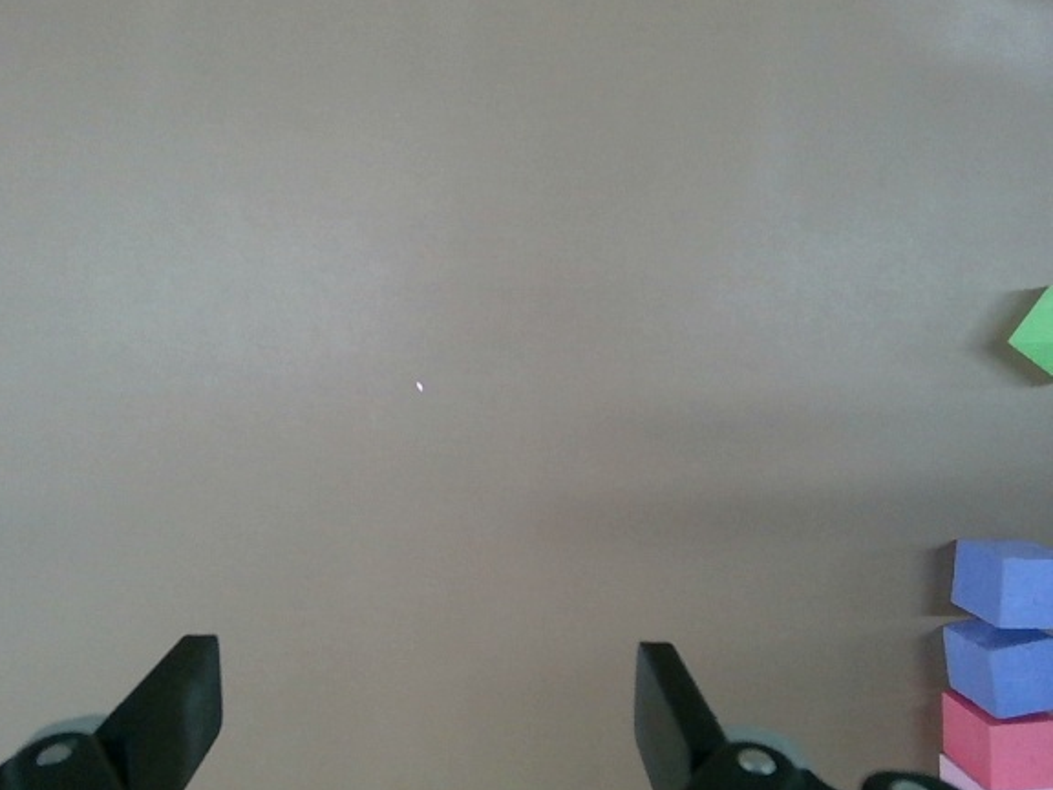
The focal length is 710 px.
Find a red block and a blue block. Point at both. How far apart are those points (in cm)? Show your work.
Red block: at (1006, 754), depth ≈ 59.0 cm
Blue block: at (1002, 668), depth ≈ 58.5 cm
Gap across the image ≈ 7.4 cm
Depth gap = 59.0 - 58.5 = 0.5 cm
Straight-line distance = √(gap across the image² + depth gap²) = √(7.4² + 0.5²) = 7.4 cm
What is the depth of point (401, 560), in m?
0.634
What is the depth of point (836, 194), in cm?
60.6
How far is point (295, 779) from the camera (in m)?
0.652
